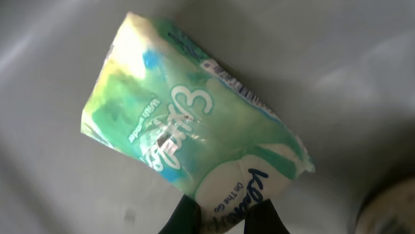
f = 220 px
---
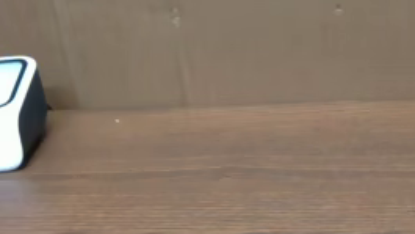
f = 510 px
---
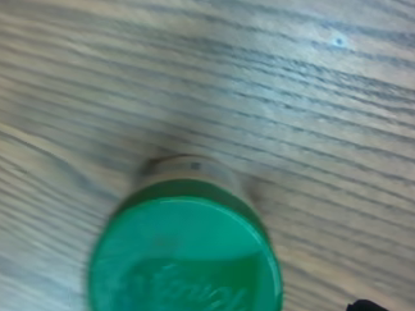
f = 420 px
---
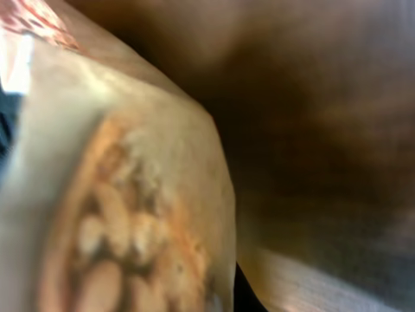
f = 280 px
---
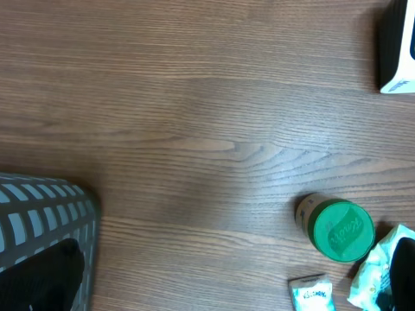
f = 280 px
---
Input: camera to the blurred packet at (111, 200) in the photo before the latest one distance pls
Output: That's 5.9 centimeters.
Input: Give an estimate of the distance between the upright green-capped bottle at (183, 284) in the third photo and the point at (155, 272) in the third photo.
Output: Looks like 1.0 centimeters.
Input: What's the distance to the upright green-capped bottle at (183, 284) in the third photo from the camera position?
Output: Depth: 13.0 centimeters.
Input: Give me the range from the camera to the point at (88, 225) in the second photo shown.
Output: It's 44.7 centimeters away.
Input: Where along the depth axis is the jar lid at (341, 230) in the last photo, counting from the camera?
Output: Close to 29.1 centimeters.
